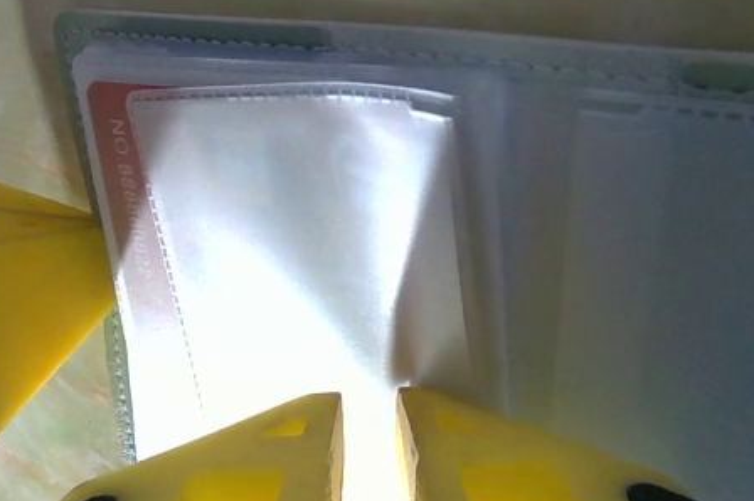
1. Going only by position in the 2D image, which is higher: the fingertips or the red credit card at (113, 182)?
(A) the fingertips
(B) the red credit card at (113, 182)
B
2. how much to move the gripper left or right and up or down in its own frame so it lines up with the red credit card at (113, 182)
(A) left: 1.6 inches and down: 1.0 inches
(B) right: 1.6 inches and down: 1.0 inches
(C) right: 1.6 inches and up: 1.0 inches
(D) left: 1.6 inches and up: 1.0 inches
D
